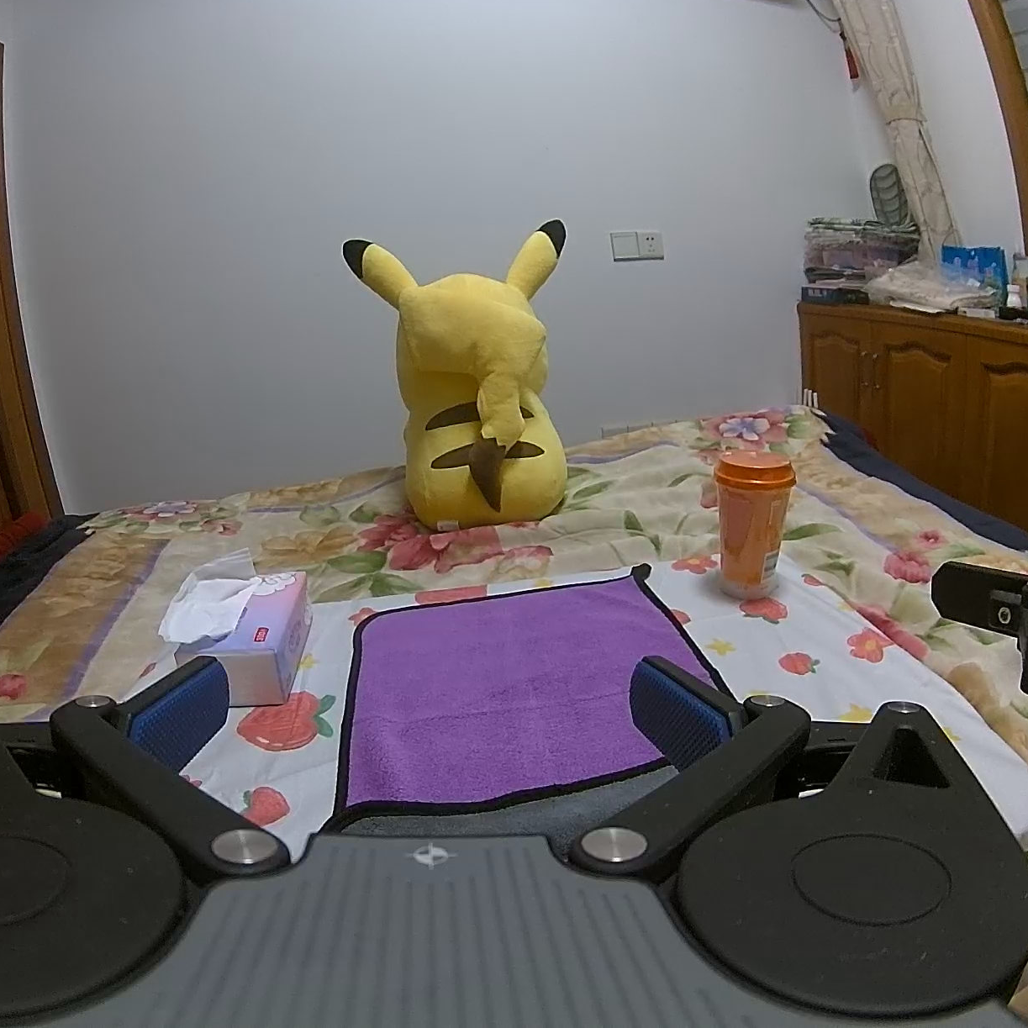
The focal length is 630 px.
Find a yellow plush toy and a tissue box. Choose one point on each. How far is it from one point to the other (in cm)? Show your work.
Yellow plush toy: pixel (471, 361), depth ~ 81.1 cm
Tissue box: pixel (261, 654), depth ~ 48.8 cm
Offset across the image ~ 36.9 cm
Depth offset = 81.1 - 48.8 = 32.3 cm
Distance = sqrt(offset across the image**2 + depth offset**2) = sqrt(36.9**2 + 32.3**2) = 49.0 cm
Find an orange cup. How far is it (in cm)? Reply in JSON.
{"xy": [756, 483], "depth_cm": 52.3}
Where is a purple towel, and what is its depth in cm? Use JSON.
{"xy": [477, 699], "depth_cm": 47.7}
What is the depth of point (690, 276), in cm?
178.6
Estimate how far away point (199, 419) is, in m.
1.861
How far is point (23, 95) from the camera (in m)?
1.426
